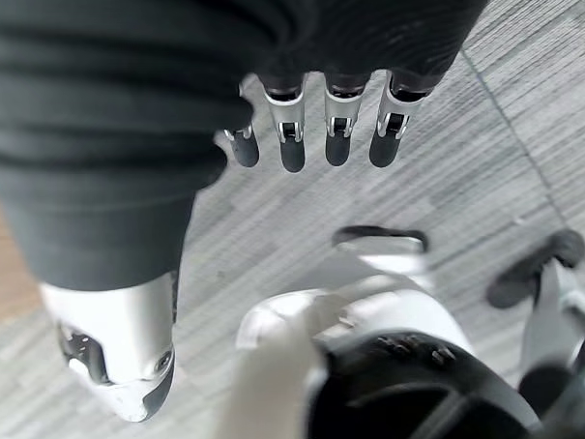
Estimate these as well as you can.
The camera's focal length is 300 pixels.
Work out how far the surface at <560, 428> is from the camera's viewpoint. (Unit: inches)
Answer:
The surface at <560, 428> lies at roughly 4.9 in from the camera.
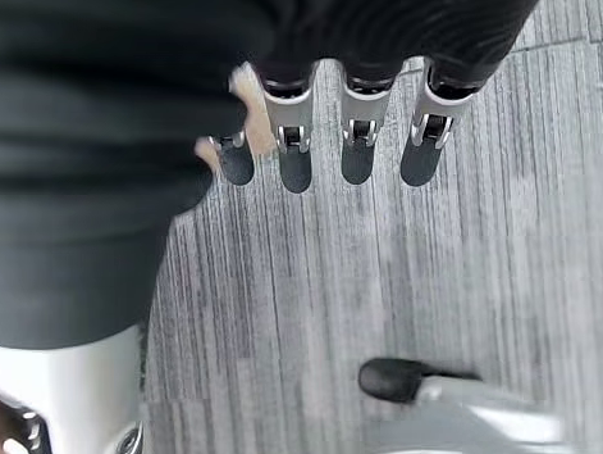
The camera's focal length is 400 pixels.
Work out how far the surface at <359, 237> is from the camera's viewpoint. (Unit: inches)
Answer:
The surface at <359, 237> lies at roughly 23.1 in from the camera.
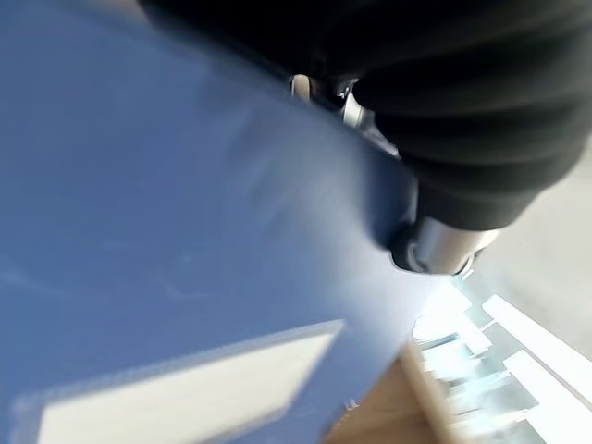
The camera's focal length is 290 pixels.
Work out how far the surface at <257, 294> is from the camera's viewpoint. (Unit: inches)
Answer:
The surface at <257, 294> lies at roughly 2.9 in from the camera.
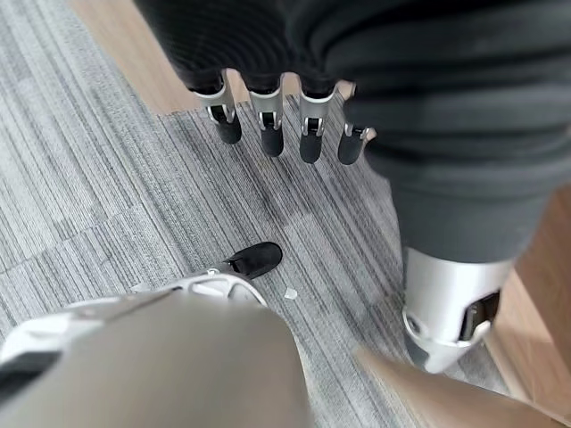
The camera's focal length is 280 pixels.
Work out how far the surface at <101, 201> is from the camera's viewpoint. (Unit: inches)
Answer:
The surface at <101, 201> lies at roughly 21.7 in from the camera.
